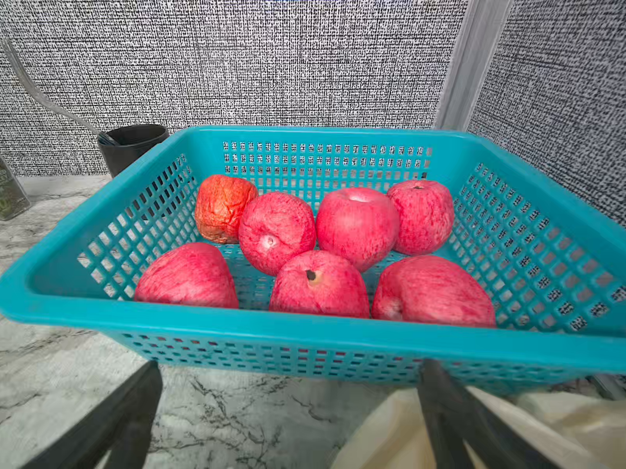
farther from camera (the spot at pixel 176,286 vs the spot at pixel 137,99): The spot at pixel 137,99
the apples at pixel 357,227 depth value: 23.5 cm
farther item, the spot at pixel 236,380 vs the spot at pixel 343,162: The spot at pixel 343,162
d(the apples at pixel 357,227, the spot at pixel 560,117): 29.5 cm
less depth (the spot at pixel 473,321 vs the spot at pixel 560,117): The spot at pixel 473,321
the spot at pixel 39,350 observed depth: 20.3 cm
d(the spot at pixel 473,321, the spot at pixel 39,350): 33.2 cm
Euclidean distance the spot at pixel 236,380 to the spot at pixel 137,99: 44.8 cm
